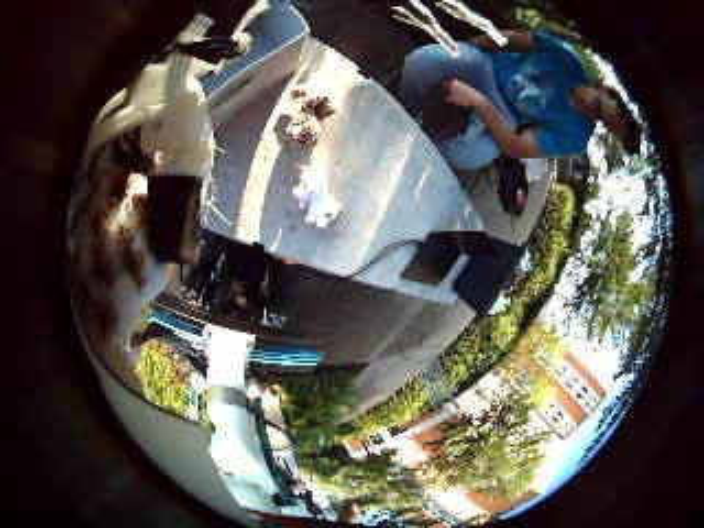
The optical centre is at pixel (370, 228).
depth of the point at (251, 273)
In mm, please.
597 millimeters.

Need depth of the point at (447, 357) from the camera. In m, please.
3.715 meters.

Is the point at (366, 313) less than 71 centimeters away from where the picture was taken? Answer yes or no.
No.

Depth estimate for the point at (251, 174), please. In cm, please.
34.0 centimeters.

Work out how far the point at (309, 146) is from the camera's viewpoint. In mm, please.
371 millimeters.

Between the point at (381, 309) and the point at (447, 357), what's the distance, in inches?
150.2 inches.

